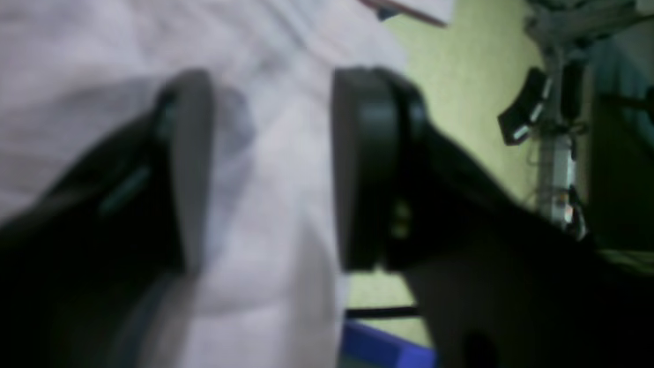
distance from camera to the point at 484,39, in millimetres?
1652

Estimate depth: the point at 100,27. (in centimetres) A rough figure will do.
10

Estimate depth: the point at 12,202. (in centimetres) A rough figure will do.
9

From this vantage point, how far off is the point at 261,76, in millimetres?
107

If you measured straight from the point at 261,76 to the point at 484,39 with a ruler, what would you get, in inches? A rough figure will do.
67

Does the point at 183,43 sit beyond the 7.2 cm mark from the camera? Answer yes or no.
yes

